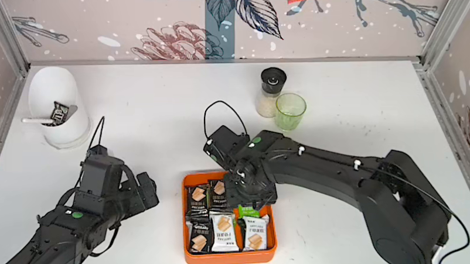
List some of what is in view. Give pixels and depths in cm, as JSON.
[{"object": "black cap spice shaker", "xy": [273, 80], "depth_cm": 103.1}, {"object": "green translucent cup", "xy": [290, 108], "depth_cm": 107.3}, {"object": "white rounded container", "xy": [54, 100], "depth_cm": 105.9}]
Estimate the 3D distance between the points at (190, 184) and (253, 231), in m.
0.173
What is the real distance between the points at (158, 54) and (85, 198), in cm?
65.9
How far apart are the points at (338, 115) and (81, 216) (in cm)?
72.2
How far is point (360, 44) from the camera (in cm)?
124.0
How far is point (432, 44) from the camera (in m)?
1.208
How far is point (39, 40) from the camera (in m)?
1.216
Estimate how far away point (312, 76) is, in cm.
119.3
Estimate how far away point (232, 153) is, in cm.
75.5
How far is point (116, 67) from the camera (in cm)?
126.2
